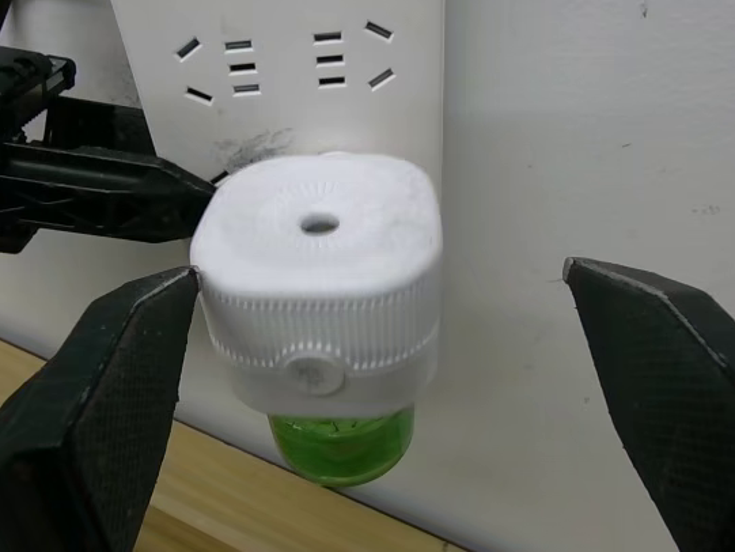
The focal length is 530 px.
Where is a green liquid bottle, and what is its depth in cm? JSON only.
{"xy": [343, 445], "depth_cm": 14.0}
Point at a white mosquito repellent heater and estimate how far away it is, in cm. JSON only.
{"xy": [319, 259], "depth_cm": 10.8}
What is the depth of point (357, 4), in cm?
13.3
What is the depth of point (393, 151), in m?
0.157
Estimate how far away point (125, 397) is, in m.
0.070
